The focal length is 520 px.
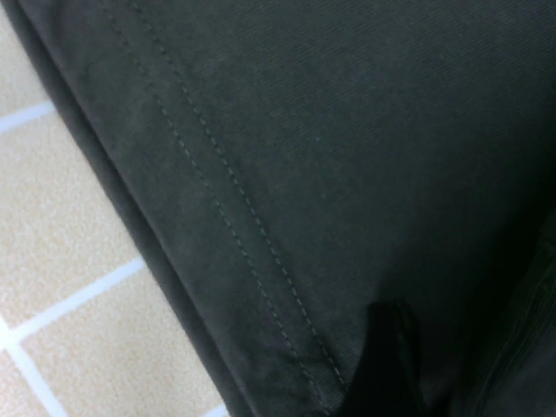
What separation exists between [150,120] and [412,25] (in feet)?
0.20

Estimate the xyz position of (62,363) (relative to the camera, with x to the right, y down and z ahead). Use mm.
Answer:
(-43, 31, 108)

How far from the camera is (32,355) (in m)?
0.11

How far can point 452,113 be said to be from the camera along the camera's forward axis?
112 mm

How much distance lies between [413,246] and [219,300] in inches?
1.71

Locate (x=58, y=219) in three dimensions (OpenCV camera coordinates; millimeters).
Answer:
(-45, 2, 110)

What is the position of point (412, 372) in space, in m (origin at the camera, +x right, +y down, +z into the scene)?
(0.022, 0.027, 0.086)

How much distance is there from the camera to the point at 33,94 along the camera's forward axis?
11.2cm

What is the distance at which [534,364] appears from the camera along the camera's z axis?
101 mm

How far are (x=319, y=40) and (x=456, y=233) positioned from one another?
0.05m

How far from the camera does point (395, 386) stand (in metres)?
0.08

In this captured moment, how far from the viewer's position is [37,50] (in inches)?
4.45

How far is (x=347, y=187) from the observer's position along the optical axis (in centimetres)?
11.3

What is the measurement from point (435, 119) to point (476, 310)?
4.2cm

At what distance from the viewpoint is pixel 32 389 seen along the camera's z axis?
109 mm

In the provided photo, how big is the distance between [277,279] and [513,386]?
2.07 inches

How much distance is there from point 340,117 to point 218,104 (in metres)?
0.03

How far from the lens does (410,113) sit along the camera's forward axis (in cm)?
11.2
